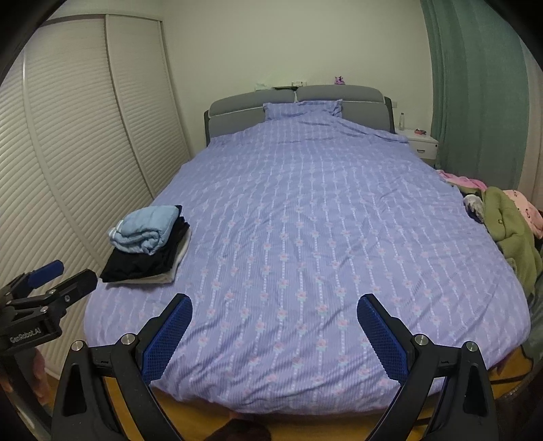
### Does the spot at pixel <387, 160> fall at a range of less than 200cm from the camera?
yes

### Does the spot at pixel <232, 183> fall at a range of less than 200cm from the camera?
yes

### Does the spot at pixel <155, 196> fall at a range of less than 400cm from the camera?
yes

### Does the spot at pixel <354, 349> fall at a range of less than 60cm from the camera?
yes

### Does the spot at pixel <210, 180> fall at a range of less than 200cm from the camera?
yes

